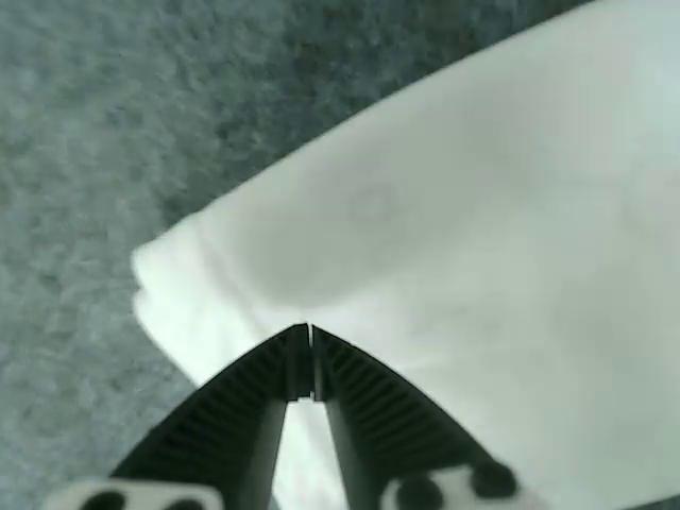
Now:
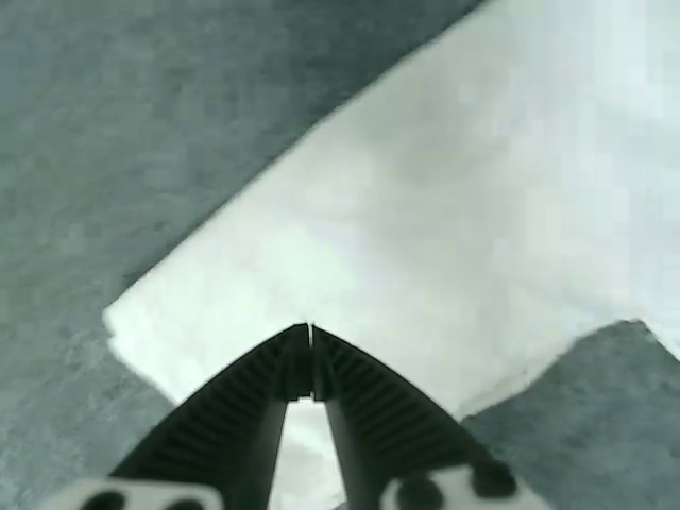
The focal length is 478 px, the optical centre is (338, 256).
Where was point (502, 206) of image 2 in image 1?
out of view
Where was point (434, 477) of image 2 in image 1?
on the gripper
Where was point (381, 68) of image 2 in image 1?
out of view
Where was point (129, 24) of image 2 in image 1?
out of view
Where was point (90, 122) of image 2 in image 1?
out of view
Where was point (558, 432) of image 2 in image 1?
out of view
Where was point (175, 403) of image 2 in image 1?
hidden
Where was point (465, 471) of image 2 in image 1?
on the gripper
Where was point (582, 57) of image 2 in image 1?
out of view
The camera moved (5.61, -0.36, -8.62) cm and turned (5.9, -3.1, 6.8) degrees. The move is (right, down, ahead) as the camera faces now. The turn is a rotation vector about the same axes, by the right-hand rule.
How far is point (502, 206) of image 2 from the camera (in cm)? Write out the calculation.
In image 1: out of view, so can't triangulate
Depth by eye: about 21.2 cm
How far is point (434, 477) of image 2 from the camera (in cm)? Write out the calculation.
In image 1: it moves with the camera, so can't triangulate
Depth by eye: about 7.5 cm
